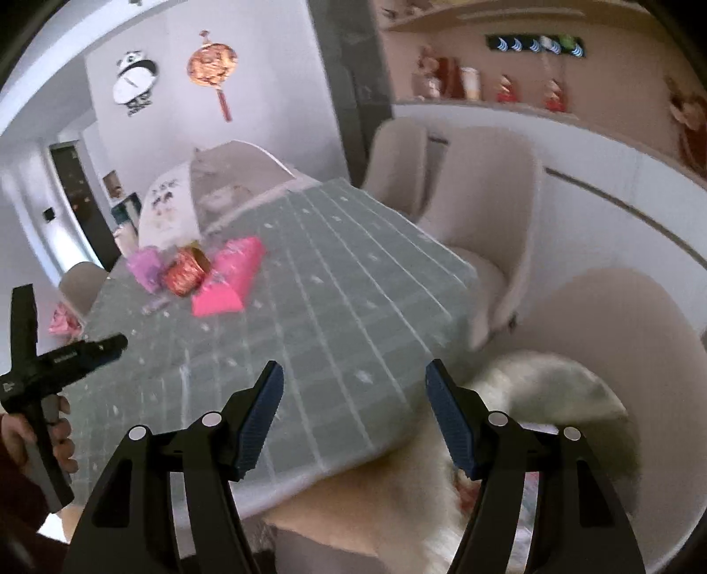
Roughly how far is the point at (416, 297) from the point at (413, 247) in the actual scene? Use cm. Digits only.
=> 12.2
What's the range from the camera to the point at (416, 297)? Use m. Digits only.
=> 0.348
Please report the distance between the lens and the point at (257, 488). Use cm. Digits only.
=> 20.1
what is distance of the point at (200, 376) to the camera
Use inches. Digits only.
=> 12.4
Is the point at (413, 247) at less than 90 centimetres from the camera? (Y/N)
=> Y
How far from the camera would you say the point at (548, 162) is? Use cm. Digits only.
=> 64.9
